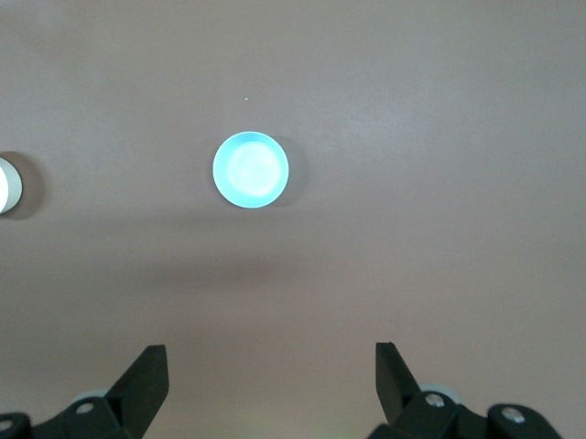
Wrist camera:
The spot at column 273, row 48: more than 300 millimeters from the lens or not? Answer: yes
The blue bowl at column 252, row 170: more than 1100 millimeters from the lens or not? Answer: no
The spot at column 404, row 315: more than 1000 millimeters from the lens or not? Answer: no
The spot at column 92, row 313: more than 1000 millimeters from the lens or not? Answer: no
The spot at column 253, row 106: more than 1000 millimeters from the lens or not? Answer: no
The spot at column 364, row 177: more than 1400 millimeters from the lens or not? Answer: no
